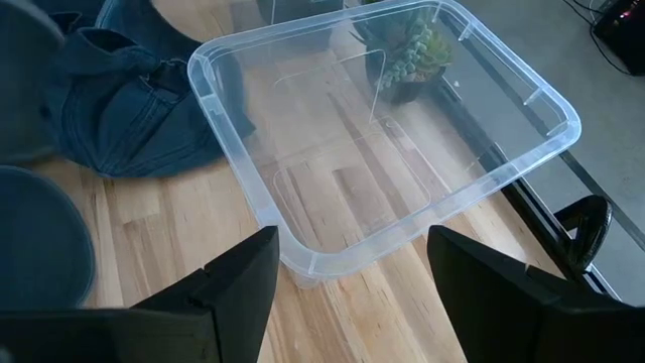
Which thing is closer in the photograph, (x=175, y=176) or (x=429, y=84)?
(x=175, y=176)

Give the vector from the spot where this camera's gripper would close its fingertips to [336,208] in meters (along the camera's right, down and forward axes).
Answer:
(-0.003, 0.010, 0.239)

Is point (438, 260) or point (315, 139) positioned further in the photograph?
point (315, 139)

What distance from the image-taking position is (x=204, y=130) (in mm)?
351

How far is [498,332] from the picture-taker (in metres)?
0.070

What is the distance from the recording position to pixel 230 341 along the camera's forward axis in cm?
6.4

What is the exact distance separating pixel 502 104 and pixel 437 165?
112mm

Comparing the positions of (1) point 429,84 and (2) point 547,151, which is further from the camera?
(1) point 429,84

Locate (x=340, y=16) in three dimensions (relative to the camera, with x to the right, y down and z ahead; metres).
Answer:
(0.009, -0.136, 0.268)

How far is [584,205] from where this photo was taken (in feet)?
1.200

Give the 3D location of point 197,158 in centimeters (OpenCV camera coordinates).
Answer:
(-13.7, -2.4, 33.7)

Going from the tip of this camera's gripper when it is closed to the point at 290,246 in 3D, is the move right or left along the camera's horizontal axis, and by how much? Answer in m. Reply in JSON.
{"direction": "left", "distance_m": 0.030}

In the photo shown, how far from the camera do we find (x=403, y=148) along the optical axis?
0.403m

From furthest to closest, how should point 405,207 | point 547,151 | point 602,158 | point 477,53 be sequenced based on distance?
1. point 602,158
2. point 405,207
3. point 477,53
4. point 547,151

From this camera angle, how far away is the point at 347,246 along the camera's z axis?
1.076ft

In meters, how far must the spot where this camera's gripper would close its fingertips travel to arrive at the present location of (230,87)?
0.190

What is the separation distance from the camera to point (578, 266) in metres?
0.327

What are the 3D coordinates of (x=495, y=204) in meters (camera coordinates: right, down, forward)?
(0.196, 0.026, 0.382)

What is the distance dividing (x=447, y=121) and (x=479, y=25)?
15.3 cm

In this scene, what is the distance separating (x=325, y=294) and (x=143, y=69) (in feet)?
0.931

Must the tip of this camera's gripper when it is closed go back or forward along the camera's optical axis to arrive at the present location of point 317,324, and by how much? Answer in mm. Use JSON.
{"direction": "forward", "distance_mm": 179}

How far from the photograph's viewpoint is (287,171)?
361 mm

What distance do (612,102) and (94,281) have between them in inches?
101.56

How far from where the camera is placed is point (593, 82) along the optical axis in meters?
1.999

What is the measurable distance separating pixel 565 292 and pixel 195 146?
34.1cm

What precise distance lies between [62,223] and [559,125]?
423mm

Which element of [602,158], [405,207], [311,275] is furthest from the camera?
[602,158]
